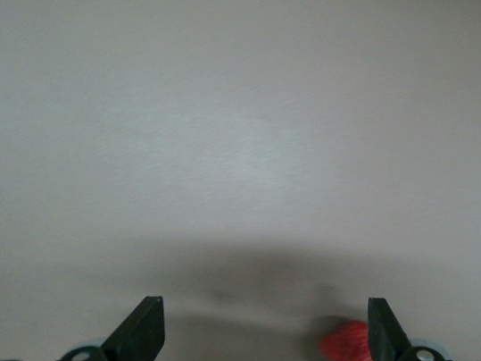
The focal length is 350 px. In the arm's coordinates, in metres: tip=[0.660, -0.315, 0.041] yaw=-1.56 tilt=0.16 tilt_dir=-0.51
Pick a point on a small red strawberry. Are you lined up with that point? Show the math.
Small red strawberry: at (344, 347)
Where the gripper would land: (265, 278)
Gap right in the picture ≈ 0.045 m
Gap up in the picture ≈ -0.037 m
Picture right, in the arm's axes = (cos(yaw), sin(yaw)) = (cos(-1.56), sin(-1.56)) = (0.011, -1.000)
Picture up, in the arm's axes = (-sin(yaw), cos(yaw)) = (1.000, 0.011)
Move = gap right * picture right + gap up * picture up = 0.045 * (0.011, -1.000) + (-0.037) * (1.000, 0.011) = (-0.037, -0.045) m
Target = tip + move = (0.660, -0.315) + (-0.037, -0.045) = (0.623, -0.360) m
Distance to move = sqrt((-0.037)^2 + (-0.045)^2) = 0.058 m
Lined up (within 0.02 m)? 0.058 >= 0.02, so no
